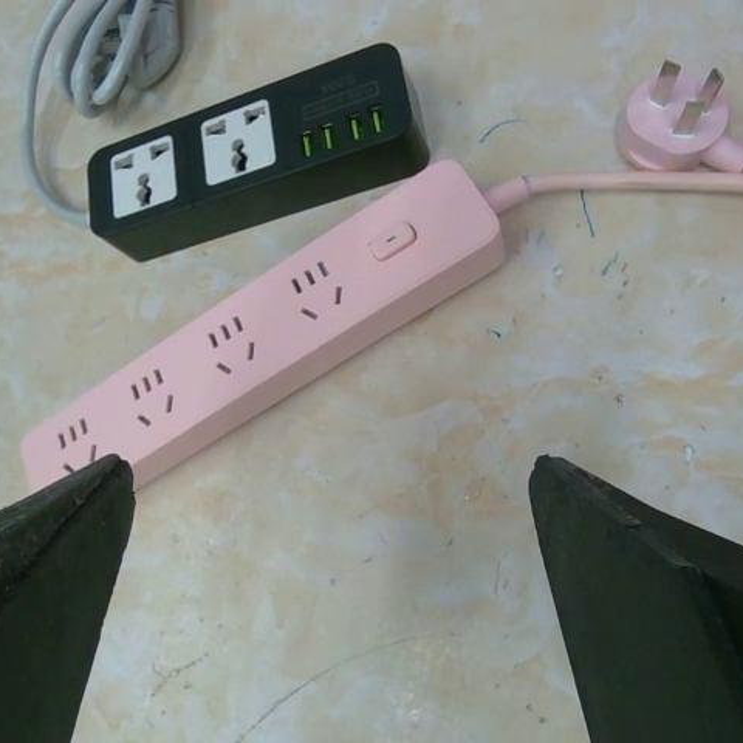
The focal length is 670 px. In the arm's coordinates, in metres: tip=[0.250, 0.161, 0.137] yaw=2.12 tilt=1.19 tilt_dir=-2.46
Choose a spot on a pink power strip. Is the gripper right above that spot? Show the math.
Pink power strip: pixel (414, 248)
Going straight down, the gripper lands at: (443, 516)
Gap right in the image ≈ -0.001 m
Gap up in the image ≈ 0.099 m
Image right, in the arm's axes = (cos(yaw), sin(yaw)) = (cos(2.12), sin(2.12)) = (-0.522, 0.853)
Image up, in the arm's axes = (-sin(yaw), cos(yaw)) = (-0.853, -0.522)
Move = gap right × image right + gap up × image up = -0.001 × (-0.522, 0.853) + 0.099 × (-0.853, -0.522) = (-0.084, -0.053) m
Target = tip + move = (0.250, 0.161) + (-0.084, -0.053) = (0.166, 0.108) m
Distance to move = √((-0.084)² + (-0.053)²) = 0.099 m
Lined up (within 0.02 m)? 0.099 ≥ 0.02, so no
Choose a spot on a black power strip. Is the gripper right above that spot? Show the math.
Black power strip: pixel (310, 140)
Going straight down, the gripper lands at: (443, 516)
Gap right in the image ≈ -0.044 m
Gap up in the image ≈ 0.157 m
Image right, in the arm's axes = (cos(yaw), sin(yaw)) = (cos(2.12), sin(2.12)) = (-0.522, 0.853)
Image up, in the arm's axes = (-sin(yaw), cos(yaw)) = (-0.853, -0.522)
Move = gap right × image right + gap up × image up = -0.044 × (-0.522, 0.853) + 0.157 × (-0.853, -0.522) = (-0.111, -0.119) m
Target = tip + move = (0.250, 0.161) + (-0.111, -0.119) = (0.139, 0.042) m
Distance to move = √((-0.111)² + (-0.119)²) = 0.163 m
Lined up (within 0.02 m)? 0.163 ≥ 0.02, so no
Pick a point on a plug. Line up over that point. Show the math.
Plug: pixel (674, 119)
Going straight down, the gripper lands at: (443, 516)
Gap right in the image ≈ 0.099 m
Gap up in the image ≈ 0.140 m
Image right, in the arm's axes = (cos(yaw), sin(yaw)) = (cos(2.12), sin(2.12)) = (-0.522, 0.853)
Image up, in the arm's axes = (-sin(yaw), cos(yaw)) = (-0.853, -0.522)
Move = gap right × image right + gap up × image up = 0.099 × (-0.522, 0.853) + 0.140 × (-0.853, -0.522) = (-0.171, 0.011) m
Target = tip + move = (0.250, 0.161) + (-0.171, 0.011) = (0.079, 0.172) m
Distance to move = √((-0.171)² + 0.011²) = 0.171 m
Already lined up (within 0.02 m)? 0.171 ≥ 0.02, so no
